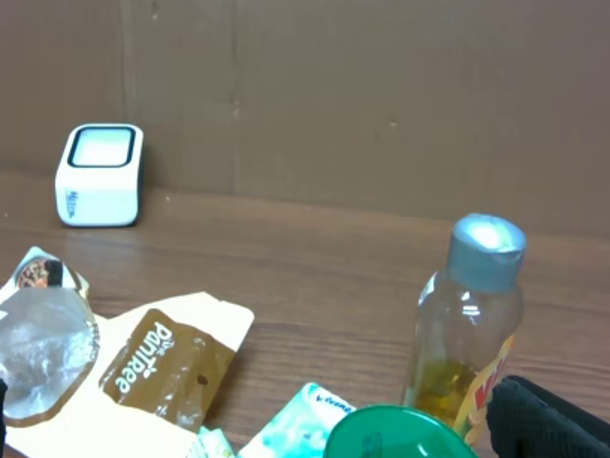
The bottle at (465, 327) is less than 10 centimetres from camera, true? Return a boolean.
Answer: False
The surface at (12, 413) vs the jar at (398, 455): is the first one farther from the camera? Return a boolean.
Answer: True
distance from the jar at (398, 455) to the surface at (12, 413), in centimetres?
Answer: Measured in 3D, the distance from the jar at (398, 455) to the surface at (12, 413) is 21.8 centimetres.
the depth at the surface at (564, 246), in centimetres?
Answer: Along the camera's viewing axis, the surface at (564, 246) is 58.5 centimetres out.
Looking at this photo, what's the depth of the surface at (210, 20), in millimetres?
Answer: The surface at (210, 20) appears at a camera distance of 559 millimetres.
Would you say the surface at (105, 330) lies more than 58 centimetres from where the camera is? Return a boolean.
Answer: False
